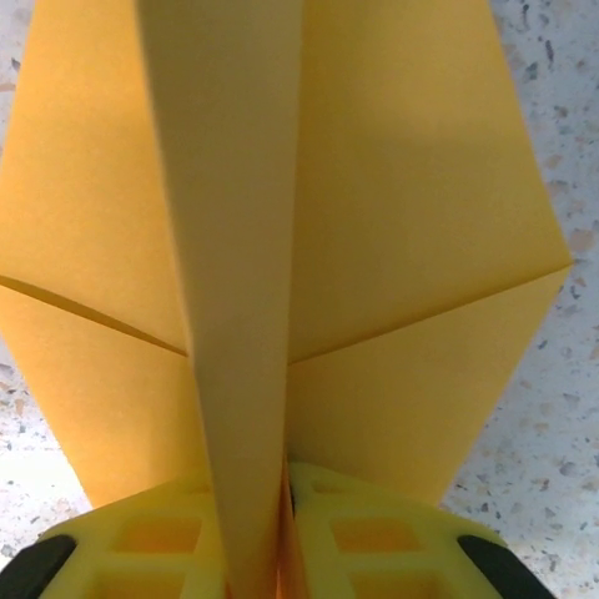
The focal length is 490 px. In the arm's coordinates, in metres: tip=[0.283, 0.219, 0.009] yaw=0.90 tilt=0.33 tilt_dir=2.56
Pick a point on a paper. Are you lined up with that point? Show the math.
Paper: pixel (372, 211)
Where the gripper would land: (263, 485)
Offset right in the picture ≈ 0.018 m
Offset up in the picture ≈ 0.051 m
Picture right, in the arm's axes = (cos(yaw), sin(yaw)) = (cos(0.90), sin(0.90)) = (0.622, 0.783)
Picture up, in the arm's axes = (-sin(yaw), cos(yaw)) = (-0.783, 0.622)
Move = offset right × picture right + offset up × picture up = 0.018 × (0.622, 0.783) + 0.051 × (-0.783, 0.622) = (-0.029, 0.046) m
Goal = tip + move = (0.283, 0.219) + (-0.029, 0.046) = (0.254, 0.265) m
Length of the move = √((-0.029)² + 0.046²) = 0.054 m
Lined up (within 0.02 m)? 0.054 ≥ 0.02, so no
